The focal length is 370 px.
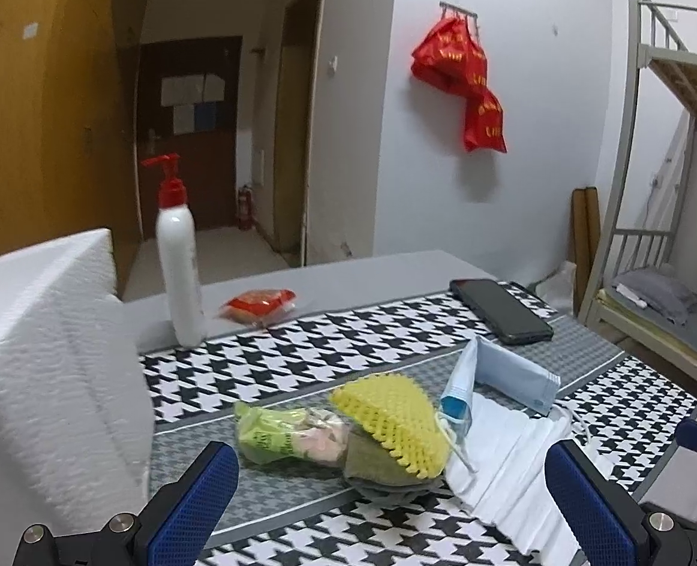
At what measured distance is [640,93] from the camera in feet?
4.97

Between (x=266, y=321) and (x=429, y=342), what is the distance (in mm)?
186

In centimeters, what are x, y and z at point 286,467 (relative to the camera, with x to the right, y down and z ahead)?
(-4.7, 12.9, 23.6)

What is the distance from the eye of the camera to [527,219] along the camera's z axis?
1.84 metres

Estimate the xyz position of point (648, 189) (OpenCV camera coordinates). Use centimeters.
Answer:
(176.7, -65.5, 164.1)

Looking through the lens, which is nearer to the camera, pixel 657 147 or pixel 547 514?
pixel 547 514

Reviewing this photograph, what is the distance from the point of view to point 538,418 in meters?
0.27

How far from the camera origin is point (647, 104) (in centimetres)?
149.6

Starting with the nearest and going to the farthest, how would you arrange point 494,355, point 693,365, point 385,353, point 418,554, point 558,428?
point 418,554 → point 558,428 → point 494,355 → point 385,353 → point 693,365

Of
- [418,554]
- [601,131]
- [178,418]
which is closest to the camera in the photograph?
[418,554]

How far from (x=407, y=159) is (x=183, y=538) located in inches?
58.84

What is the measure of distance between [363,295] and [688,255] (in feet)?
6.98

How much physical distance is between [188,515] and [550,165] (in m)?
2.18

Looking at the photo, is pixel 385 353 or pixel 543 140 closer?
pixel 385 353

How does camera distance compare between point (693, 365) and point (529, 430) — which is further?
point (693, 365)

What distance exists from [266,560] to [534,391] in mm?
257

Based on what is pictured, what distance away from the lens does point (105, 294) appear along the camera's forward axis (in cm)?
20.3

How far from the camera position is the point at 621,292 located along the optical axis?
1216mm

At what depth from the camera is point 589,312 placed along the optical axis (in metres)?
1.27

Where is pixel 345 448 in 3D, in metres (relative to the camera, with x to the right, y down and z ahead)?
(-0.004, 0.108, 0.227)

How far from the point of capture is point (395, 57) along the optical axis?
1229mm

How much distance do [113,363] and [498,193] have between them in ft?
5.92

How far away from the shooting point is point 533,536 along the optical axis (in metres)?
0.17
